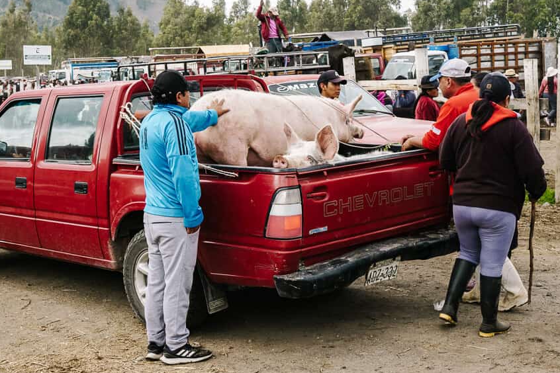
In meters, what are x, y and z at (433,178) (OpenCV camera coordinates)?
(1.19, -0.06, 5.56)

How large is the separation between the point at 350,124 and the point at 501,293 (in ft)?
6.12

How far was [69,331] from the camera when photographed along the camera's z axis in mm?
5490

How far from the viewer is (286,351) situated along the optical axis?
4.93 m

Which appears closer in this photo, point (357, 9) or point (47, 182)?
point (47, 182)

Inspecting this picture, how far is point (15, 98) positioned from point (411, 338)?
4.12 metres

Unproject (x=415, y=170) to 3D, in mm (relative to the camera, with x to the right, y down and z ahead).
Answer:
(1017, -122, 5388)

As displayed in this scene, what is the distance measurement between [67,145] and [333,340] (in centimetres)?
271

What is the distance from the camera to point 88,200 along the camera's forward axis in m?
5.61

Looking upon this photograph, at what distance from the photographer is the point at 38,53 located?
37.9 metres

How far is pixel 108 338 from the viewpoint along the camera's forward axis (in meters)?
5.31

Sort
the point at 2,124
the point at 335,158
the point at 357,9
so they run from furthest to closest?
1. the point at 357,9
2. the point at 2,124
3. the point at 335,158

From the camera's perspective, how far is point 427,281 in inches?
260

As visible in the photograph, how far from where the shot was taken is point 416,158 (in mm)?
5449

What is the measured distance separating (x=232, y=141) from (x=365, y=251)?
4.07ft

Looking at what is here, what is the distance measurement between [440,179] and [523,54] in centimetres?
2088

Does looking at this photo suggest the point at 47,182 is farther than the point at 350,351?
Yes

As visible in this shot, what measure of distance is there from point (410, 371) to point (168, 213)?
1799 millimetres

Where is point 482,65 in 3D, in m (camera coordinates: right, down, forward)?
(6.98, -4.16, 24.62)

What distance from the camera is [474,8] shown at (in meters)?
71.5

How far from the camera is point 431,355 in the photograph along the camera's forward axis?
15.4 ft

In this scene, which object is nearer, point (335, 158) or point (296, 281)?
point (296, 281)

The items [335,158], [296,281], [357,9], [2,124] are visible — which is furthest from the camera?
[357,9]
